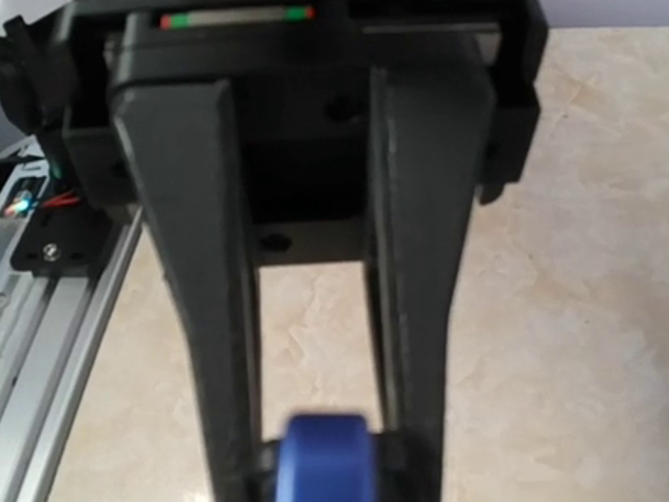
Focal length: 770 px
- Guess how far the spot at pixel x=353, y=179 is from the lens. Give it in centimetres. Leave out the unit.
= 14.9
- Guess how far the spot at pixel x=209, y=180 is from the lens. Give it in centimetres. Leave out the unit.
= 11.9
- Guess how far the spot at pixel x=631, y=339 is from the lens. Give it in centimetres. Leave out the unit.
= 39.8
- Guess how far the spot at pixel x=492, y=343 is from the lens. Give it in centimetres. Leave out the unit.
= 40.9
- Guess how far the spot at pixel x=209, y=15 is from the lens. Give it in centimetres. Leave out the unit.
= 13.7
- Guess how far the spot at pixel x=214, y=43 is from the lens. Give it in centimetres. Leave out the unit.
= 13.1
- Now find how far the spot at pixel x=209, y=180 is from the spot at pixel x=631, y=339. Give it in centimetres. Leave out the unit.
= 33.7
